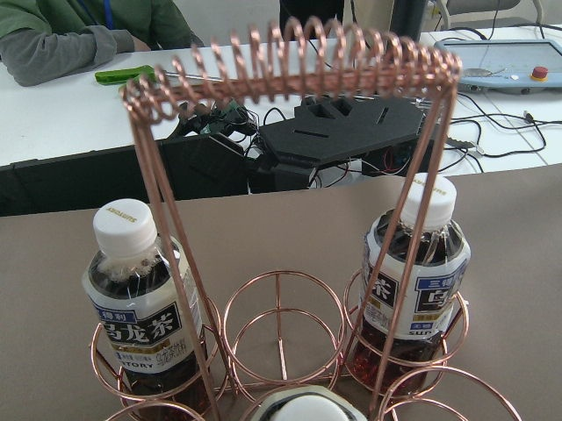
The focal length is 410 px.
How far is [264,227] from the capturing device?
0.499m

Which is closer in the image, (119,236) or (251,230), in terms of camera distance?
(119,236)

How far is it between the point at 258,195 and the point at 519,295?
32.0cm

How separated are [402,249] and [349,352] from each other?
0.140 meters

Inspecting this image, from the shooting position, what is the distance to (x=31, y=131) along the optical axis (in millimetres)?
829

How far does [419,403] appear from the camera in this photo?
1.164 feet

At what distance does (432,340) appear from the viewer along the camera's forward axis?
280 mm

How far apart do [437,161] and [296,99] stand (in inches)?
30.42

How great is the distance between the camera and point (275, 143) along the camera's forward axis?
57.6 cm

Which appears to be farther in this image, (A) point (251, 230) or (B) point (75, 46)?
(B) point (75, 46)

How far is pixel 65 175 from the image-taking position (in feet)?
1.754

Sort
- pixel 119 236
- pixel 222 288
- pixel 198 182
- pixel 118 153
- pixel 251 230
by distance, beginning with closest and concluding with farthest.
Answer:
pixel 119 236 → pixel 222 288 → pixel 251 230 → pixel 118 153 → pixel 198 182

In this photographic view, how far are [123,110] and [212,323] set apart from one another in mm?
765

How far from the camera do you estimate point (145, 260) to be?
22.8 centimetres

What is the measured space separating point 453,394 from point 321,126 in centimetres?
38.8

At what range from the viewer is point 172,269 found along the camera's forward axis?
0.500 feet

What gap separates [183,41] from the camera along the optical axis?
1.268m

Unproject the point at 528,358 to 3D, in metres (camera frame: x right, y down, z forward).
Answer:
(0.231, 0.137, 0.381)

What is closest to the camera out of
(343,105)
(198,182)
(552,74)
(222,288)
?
(222,288)

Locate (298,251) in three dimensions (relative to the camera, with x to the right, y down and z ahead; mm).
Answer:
(19, 45, 472)

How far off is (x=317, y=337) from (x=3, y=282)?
34.8 centimetres

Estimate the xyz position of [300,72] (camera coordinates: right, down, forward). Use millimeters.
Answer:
(5, -38, 110)

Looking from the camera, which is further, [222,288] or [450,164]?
[450,164]
